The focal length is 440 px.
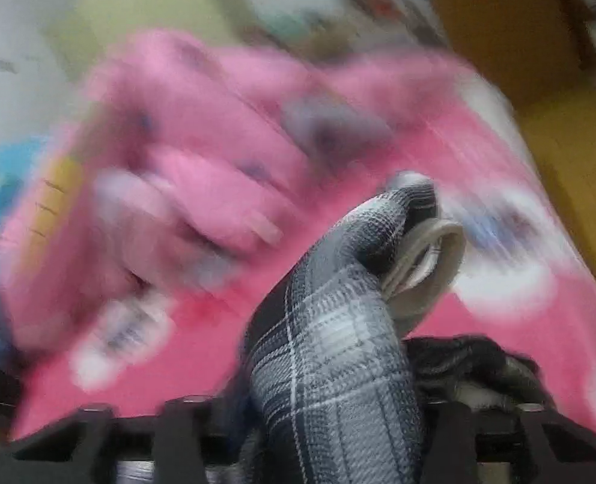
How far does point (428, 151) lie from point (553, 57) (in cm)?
183.4

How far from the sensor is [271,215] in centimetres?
72.9

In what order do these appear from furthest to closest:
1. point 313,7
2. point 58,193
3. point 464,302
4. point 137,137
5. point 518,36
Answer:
1. point 313,7
2. point 518,36
3. point 137,137
4. point 58,193
5. point 464,302

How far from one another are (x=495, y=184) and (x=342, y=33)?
72.20 inches

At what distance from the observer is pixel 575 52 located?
1.964 m

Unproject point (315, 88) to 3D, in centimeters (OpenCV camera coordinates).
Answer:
(3.3, -29.9, 84.0)

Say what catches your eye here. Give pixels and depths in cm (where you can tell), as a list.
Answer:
- pink flowered bedspread [528,341]: 32.8 cm
- pale band [432,257]
- plaid garment [336,359]: 8.4 cm

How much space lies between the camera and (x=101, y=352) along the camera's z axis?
2.359ft

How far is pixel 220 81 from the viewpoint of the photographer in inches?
32.34

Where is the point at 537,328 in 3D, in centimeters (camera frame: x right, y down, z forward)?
(20.1, 7.0, 33.5)

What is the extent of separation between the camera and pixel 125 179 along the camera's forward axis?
0.738 m

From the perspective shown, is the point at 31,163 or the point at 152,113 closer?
the point at 152,113

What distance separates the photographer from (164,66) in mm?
817

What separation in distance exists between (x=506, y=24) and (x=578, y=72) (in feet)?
1.796

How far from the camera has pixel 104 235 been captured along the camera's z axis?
75.7 cm

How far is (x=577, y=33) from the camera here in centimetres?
192.2

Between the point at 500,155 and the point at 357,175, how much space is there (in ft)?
0.886
